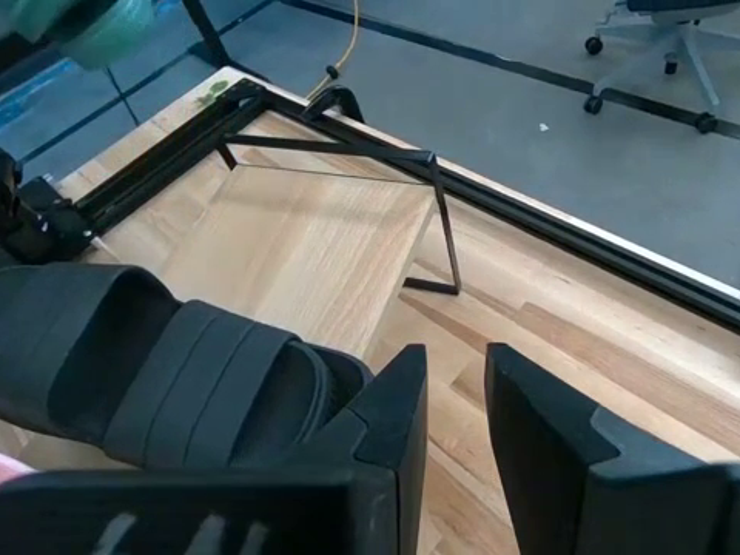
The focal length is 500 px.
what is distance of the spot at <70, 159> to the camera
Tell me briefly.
It's roughly 266.8 cm from the lens.
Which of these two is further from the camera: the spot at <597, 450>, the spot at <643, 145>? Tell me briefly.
Probably the spot at <643, 145>.
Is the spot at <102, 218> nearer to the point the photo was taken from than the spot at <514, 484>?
No
